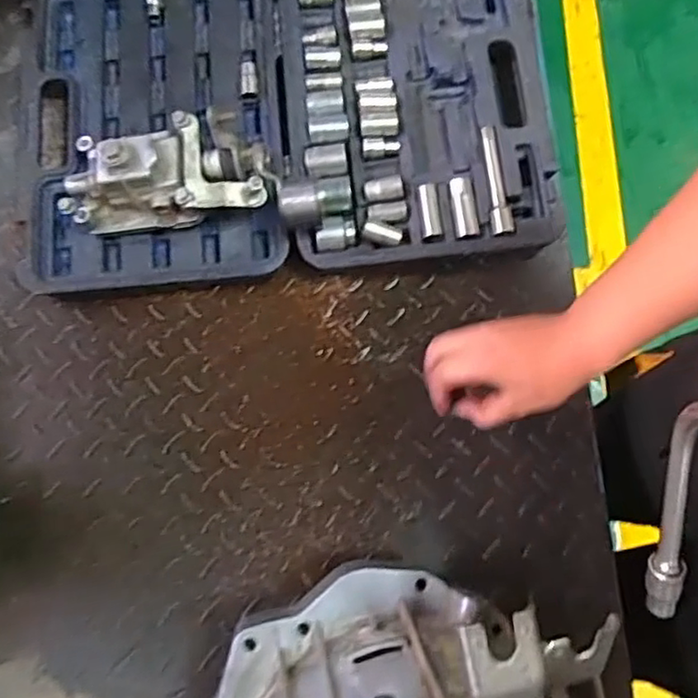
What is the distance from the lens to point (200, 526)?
2.083 ft

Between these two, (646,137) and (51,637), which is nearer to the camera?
(51,637)

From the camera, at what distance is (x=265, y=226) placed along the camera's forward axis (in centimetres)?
70.2

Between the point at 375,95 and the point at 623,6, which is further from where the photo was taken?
the point at 623,6

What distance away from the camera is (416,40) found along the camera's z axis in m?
0.726

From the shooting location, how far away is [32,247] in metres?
0.673

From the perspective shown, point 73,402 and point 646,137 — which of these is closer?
point 73,402

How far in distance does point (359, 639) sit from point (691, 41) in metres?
1.650

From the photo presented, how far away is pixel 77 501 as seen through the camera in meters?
0.645

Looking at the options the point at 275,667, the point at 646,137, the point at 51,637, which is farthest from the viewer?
the point at 646,137

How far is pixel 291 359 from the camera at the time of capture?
677 mm

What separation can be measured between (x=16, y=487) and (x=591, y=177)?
1349 millimetres

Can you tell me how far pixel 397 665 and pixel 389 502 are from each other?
18.3cm

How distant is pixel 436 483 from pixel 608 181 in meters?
1.132

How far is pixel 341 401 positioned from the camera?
668 millimetres

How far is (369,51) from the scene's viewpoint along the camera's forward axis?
72.6 centimetres

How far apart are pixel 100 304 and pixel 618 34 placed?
1.482 m

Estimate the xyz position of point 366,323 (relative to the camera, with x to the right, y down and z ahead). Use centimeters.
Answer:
(1.9, -2.7, 68.5)

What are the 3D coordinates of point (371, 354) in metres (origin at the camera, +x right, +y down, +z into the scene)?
(0.024, 0.006, 0.679)

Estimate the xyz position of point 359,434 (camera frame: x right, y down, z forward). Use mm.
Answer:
(11, 86, 660)

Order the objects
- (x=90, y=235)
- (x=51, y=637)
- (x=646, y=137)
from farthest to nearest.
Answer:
(x=646, y=137) → (x=90, y=235) → (x=51, y=637)

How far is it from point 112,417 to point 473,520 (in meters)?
0.377

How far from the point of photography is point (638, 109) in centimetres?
154.3
